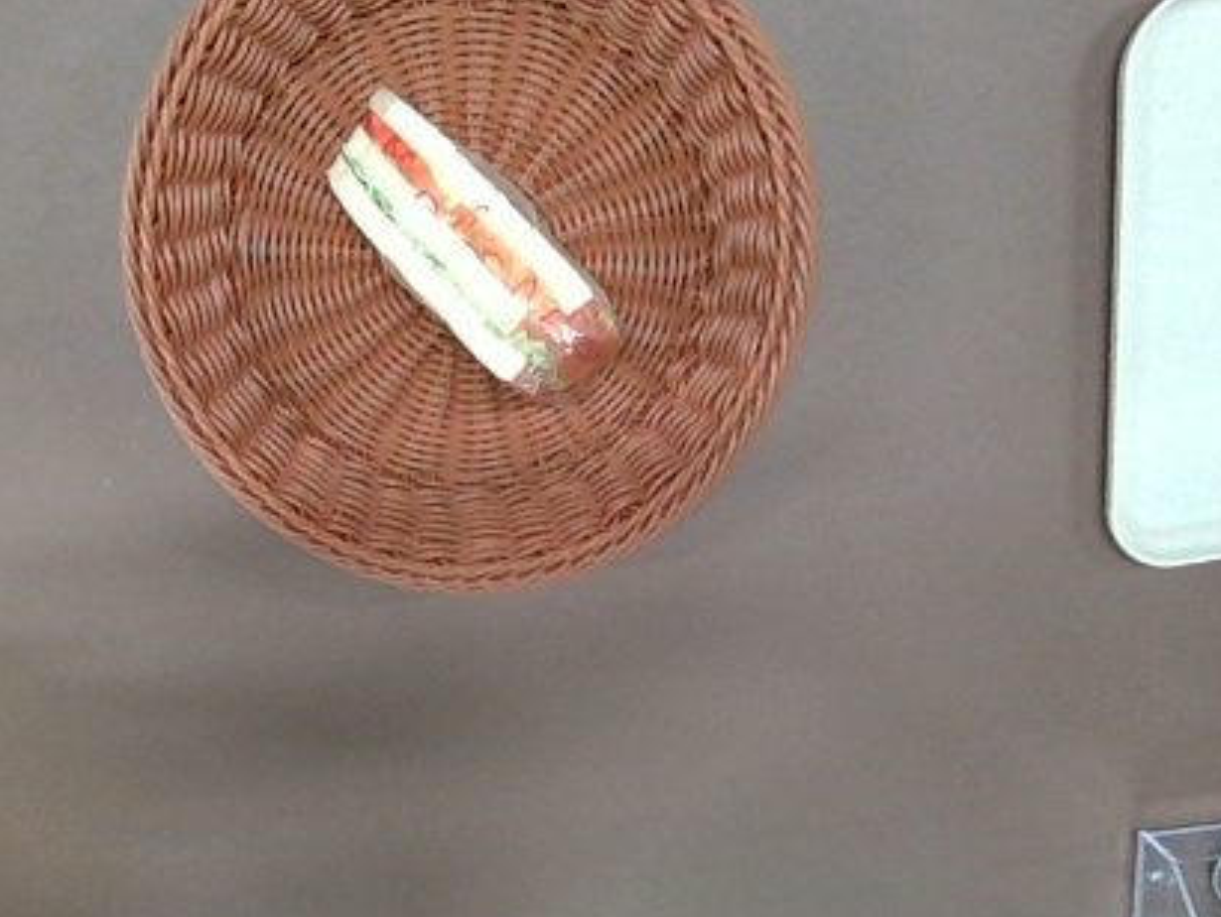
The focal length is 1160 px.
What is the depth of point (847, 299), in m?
0.547
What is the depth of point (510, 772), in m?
0.635
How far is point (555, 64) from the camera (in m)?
0.498
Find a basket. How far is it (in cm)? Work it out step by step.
Pixel: (564, 34)
Edge pixels: (126, 245), (811, 245)
Size in pixels = 811 - 126 = 685 px
True size ~ 28.9 cm
Distance from the camera = focal length * true size / size in pixels = 1160 * 28.9 / 685 = 48.9 cm
